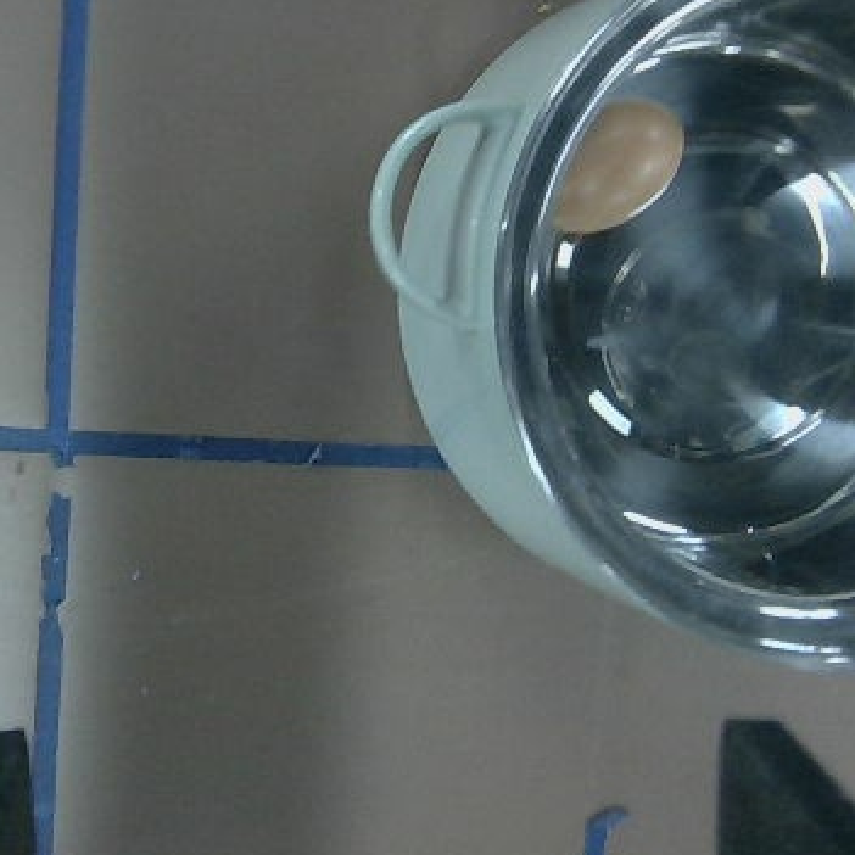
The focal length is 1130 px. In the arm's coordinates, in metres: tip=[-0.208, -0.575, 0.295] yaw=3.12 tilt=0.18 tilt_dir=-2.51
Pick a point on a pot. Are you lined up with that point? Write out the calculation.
Pot: at (756, 405)
Going straight down, the gripper lands at: (209, 489)
Error right in the picture ≈ 0.213 m
Error up in the picture ≈ 0.031 m
Picture right, in the arm's axes = (cos(yaw), sin(yaw)) = (cos(3.12), sin(3.12)) = (-1.000, 0.022)
Picture up, in the arm's axes = (-sin(yaw), cos(yaw)) = (-0.022, -1.000)
Move = error right × picture right + error up × picture up = 0.213 × (-1.000, 0.022) + 0.031 × (-0.022, -1.000) = (-0.214, -0.026) m
Goal = tip + move = (-0.208, -0.575) + (-0.214, -0.026) = (-0.422, -0.601) m
Length of the move = √((-0.214)² + (-0.026)²) = 0.216 m
Lined up (within 0.02 m)? 0.216 ≥ 0.02, so no
